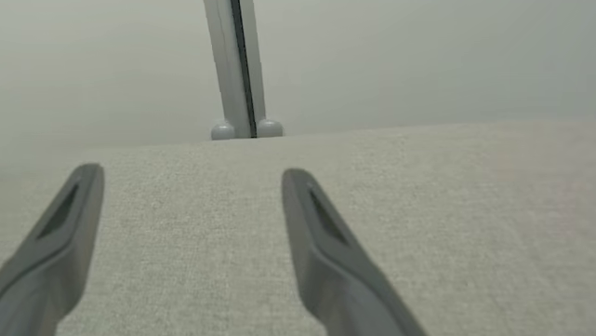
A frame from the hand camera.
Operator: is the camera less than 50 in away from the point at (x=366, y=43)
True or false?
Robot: True.
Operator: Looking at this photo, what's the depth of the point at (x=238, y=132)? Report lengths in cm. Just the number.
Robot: 70.3
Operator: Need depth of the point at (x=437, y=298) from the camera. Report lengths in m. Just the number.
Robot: 0.231
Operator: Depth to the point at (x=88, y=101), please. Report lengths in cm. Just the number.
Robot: 66.9
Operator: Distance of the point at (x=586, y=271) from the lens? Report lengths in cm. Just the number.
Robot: 24.6
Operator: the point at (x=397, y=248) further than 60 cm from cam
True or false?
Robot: False.
